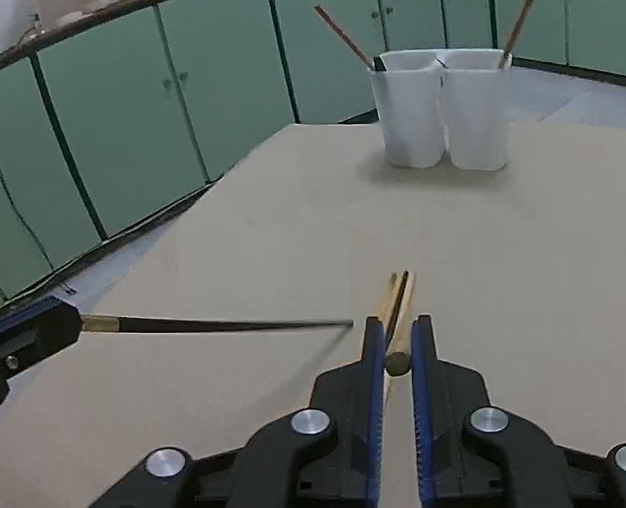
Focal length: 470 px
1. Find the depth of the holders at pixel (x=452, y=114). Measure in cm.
46.4 cm
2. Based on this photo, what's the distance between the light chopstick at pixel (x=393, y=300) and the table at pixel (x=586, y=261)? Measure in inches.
6.5 in
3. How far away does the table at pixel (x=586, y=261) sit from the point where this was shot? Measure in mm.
342 mm
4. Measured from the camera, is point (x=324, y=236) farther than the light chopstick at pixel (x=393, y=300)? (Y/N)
Y
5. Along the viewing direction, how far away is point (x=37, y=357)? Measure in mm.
157 mm
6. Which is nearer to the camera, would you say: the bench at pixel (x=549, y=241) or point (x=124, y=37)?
the bench at pixel (x=549, y=241)
